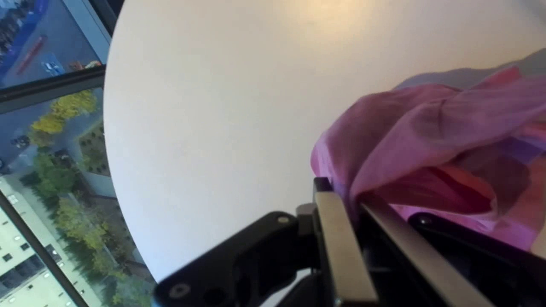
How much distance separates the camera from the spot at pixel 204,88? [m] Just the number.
0.383

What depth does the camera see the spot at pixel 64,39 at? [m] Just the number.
2.526

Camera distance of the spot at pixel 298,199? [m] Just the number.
0.396

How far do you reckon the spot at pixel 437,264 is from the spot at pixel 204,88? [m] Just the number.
0.342

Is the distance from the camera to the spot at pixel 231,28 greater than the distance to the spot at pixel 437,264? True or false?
True

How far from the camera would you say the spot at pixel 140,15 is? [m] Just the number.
0.377

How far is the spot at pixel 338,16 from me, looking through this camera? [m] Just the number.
0.278

